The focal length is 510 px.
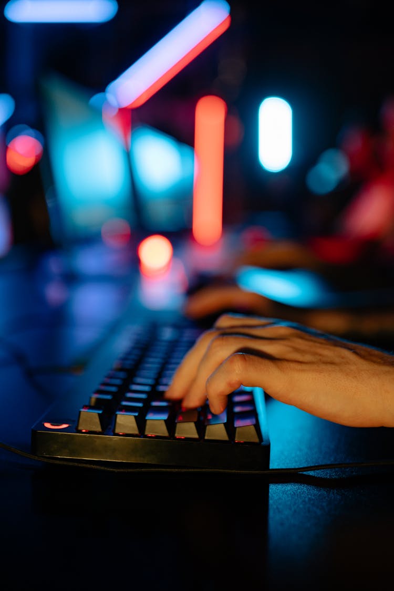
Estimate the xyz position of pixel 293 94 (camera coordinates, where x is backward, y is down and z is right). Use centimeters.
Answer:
(-539, -214, 103)

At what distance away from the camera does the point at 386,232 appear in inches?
103

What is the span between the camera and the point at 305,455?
38 cm

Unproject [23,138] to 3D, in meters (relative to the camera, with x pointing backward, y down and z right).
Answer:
(-1.37, -0.42, -0.47)

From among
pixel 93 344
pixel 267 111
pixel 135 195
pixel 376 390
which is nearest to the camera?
pixel 376 390

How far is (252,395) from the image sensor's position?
0.43 m

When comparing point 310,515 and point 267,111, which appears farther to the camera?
point 267,111

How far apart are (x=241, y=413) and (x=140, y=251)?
1145 millimetres

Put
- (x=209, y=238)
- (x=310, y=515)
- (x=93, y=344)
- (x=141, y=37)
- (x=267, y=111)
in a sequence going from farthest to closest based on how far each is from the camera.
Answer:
(x=267, y=111), (x=141, y=37), (x=209, y=238), (x=93, y=344), (x=310, y=515)

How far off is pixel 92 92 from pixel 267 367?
108cm

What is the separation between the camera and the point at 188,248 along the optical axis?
1693 mm

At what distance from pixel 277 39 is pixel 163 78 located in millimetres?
3898

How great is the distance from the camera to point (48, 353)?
63 centimetres

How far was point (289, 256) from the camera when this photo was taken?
1387mm

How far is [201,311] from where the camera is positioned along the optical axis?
78 centimetres

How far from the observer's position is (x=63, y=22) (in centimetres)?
259

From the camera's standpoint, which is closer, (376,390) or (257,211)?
(376,390)

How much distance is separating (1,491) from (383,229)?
278 cm

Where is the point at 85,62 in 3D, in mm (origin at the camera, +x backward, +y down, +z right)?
(-3188, -1471, -701)

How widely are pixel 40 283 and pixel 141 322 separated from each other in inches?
21.2

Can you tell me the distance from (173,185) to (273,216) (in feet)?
9.46

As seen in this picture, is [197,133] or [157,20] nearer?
[197,133]

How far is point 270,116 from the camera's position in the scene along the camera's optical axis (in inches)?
215
